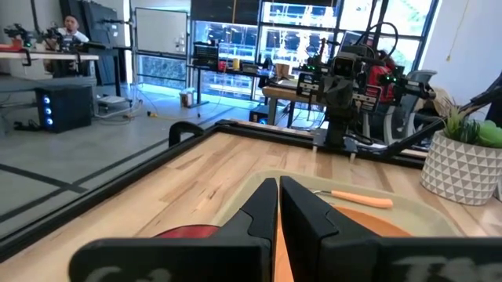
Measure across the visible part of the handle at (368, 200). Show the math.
Physical span ~ 10.9 cm
Edges: (332, 195), (392, 204)
Span in the image = sqrt((392 - 332)**2 + (204 - 195)**2) = 61 px
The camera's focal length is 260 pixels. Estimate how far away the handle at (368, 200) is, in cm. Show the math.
Distance = focal length * physical span / span in the image = 260 * 10.9 / 61 = 46.5 cm
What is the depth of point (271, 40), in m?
4.338
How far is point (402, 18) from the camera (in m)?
3.616
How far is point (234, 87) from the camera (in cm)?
496.1
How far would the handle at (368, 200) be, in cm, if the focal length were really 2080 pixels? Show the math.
Distance = focal length * physical span / span in the image = 2080 * 10.9 / 61 = 371.7 cm
